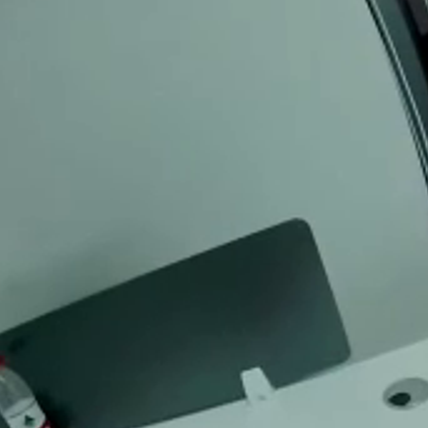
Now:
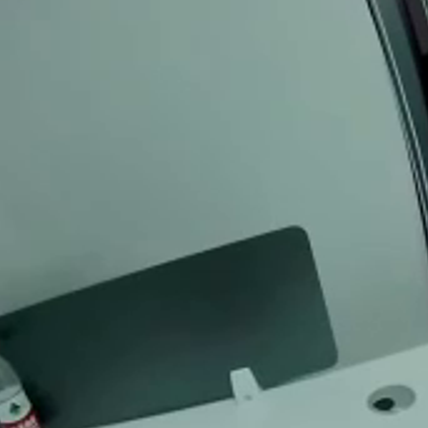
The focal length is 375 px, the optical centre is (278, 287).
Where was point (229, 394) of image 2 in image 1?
[241, 395]
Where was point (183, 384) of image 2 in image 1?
[195, 387]
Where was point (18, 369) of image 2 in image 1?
[30, 381]
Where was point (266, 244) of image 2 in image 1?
[269, 239]
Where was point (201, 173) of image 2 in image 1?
[200, 171]
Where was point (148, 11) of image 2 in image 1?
[135, 10]
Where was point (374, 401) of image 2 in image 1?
[389, 396]
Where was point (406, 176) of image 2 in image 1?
[412, 158]
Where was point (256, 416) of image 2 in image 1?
[270, 417]
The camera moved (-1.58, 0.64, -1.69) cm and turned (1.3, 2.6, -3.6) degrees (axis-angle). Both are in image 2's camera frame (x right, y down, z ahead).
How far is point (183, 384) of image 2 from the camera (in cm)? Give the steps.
Same point in image 1: (195, 387)
Lens distortion: small
Without the rotation = (195, 387) rotated by (-1.3, -2.6, 3.6) degrees = (170, 391)
Shift in x = 170 − 183 = -13 px
Pixels from centre = 170 − 278 = -108 px
Depth = (focal length × move right − pixels from centre × move ahead) ÷ shift = (375 × (-1.58) − (-108) × (-1.69)) ÷ (-13) = (-592.5 − 182.52) ÷ (-13) = -775.02 ÷ (-13) = 59.6 cm
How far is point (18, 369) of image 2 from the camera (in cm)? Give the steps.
Same point in image 1: (30, 381)
Lens distortion: too large to triangulate
Depth by eye ≈ 58.0 cm
